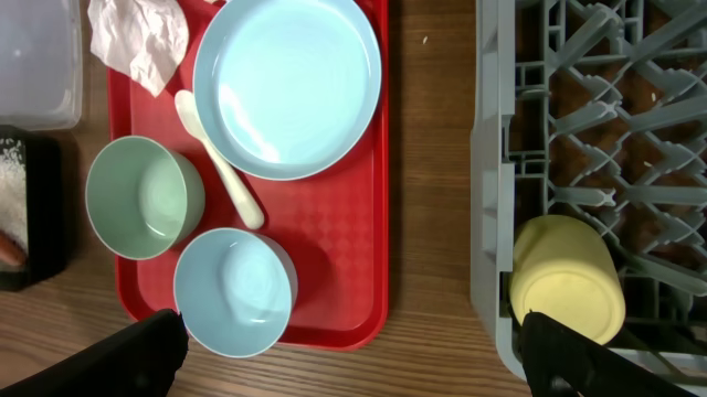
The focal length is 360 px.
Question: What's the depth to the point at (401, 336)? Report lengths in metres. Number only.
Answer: 0.337

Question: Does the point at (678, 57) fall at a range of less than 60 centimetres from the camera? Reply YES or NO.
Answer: YES.

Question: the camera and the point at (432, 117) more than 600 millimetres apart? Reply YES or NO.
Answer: NO.

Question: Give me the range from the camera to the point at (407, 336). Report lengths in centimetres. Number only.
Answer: 33.5

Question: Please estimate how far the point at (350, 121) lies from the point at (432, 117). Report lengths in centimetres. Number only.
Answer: 7.4

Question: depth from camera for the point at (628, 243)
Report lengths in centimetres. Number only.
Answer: 28.4

